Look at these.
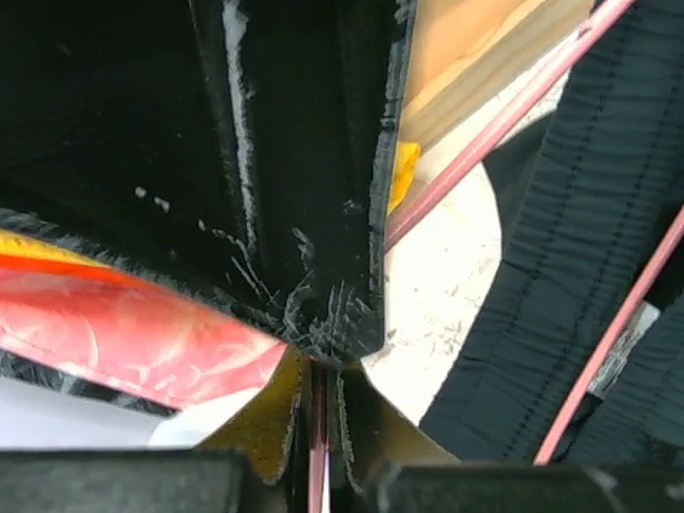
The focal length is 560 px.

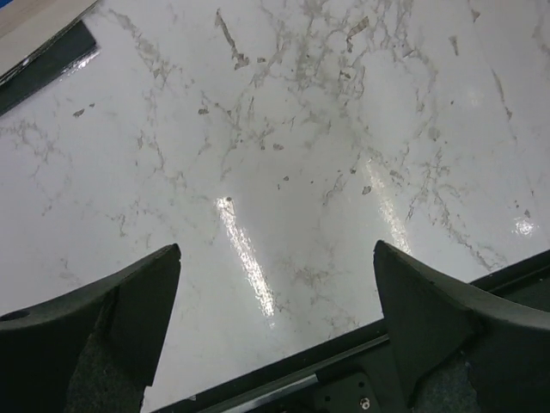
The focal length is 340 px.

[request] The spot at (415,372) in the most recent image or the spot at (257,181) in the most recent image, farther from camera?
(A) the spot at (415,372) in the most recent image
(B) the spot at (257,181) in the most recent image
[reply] B
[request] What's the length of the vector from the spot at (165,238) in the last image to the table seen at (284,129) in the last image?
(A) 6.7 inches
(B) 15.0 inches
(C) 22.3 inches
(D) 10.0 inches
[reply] A
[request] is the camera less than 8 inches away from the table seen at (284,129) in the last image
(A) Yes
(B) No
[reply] B
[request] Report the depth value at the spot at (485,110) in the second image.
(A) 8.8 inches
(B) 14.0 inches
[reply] B
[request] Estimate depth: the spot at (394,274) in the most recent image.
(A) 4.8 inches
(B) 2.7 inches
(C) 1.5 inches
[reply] A
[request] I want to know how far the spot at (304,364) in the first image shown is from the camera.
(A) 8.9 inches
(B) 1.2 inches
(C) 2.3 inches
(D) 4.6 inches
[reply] D
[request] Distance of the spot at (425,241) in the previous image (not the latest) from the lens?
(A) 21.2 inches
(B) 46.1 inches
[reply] A
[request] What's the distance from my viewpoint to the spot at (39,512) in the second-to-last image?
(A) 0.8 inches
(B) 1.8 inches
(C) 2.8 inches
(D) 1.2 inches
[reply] D
